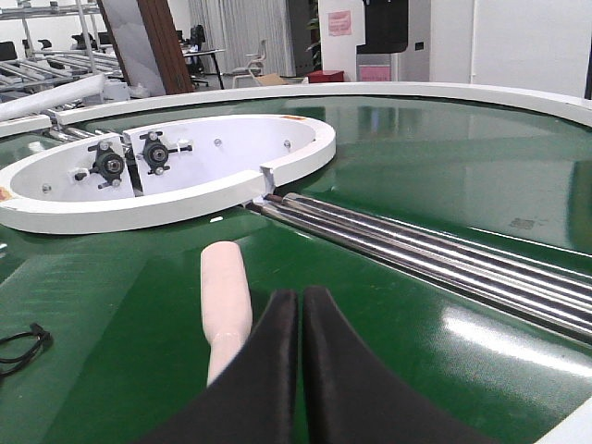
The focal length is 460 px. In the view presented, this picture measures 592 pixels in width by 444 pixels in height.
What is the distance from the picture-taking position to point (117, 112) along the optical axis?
1.57 meters

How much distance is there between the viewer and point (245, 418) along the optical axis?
0.07 meters

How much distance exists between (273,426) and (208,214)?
0.61 meters

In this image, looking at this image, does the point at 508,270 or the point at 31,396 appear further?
the point at 508,270

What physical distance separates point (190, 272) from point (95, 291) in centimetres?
10.0

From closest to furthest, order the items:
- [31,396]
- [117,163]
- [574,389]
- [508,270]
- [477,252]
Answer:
[574,389] → [31,396] → [508,270] → [477,252] → [117,163]

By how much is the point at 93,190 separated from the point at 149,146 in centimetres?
16.4

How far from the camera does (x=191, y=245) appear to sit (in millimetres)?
576

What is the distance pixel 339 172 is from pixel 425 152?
183 mm

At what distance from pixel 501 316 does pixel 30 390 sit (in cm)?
38.7

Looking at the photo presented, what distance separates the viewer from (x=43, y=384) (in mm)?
370

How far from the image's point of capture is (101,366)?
0.38m

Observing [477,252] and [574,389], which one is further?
[477,252]

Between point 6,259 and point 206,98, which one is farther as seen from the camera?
point 206,98

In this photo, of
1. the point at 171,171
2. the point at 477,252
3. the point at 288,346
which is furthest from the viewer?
the point at 171,171

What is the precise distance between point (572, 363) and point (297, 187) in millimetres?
489

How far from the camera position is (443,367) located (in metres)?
0.34

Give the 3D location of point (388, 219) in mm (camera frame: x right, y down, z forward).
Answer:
(121, 16, 601)

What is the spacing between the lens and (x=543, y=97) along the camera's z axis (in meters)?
1.06

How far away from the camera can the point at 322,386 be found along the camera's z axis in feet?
0.26

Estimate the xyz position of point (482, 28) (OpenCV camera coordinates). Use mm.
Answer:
(1307, -1266, 3255)

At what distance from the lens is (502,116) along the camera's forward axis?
106.4 cm

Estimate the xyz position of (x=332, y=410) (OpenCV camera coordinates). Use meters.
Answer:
(0.006, 0.032, 0.072)
